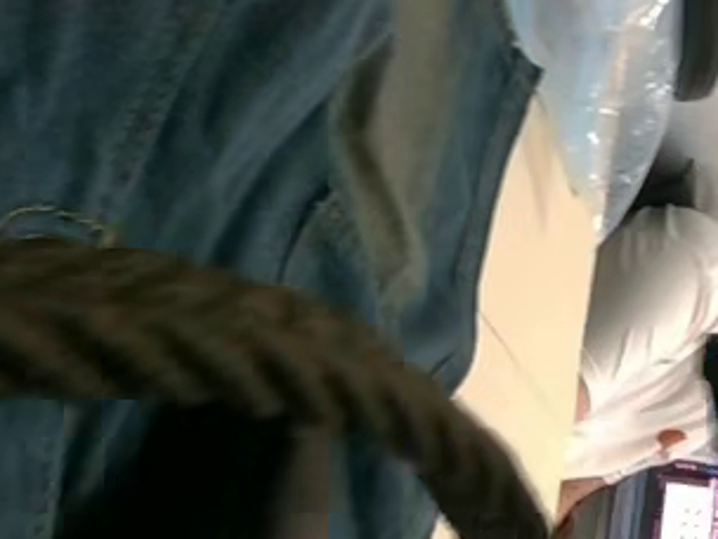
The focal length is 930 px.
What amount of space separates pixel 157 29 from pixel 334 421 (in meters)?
0.185

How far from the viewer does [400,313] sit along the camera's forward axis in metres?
0.364

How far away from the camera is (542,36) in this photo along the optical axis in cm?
53.1

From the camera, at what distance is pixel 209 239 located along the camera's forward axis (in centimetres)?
24.6

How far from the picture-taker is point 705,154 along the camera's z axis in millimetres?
959

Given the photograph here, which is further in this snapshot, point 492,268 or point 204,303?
point 492,268

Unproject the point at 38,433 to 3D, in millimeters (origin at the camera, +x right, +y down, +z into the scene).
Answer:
(-63, 33, 194)

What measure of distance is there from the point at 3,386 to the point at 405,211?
300 mm

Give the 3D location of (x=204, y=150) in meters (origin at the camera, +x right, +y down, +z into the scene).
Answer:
(-0.038, -0.030, 0.245)

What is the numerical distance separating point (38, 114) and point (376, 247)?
0.153m

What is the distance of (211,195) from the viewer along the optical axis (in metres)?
0.247

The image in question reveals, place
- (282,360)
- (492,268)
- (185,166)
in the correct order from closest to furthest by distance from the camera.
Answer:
(282,360)
(185,166)
(492,268)

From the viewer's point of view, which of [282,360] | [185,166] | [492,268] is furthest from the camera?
[492,268]

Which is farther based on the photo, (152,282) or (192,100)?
(192,100)

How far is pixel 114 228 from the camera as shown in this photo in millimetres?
219

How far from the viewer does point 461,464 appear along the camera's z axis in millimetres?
73

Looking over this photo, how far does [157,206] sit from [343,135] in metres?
0.094

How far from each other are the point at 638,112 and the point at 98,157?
43.1 cm

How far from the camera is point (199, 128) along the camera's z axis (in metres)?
0.244

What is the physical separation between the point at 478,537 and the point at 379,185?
0.262 metres

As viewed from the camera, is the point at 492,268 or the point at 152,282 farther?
the point at 492,268

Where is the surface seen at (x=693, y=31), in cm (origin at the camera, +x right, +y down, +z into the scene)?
(20.4, -14.6, 56.0)

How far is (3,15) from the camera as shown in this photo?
194 millimetres
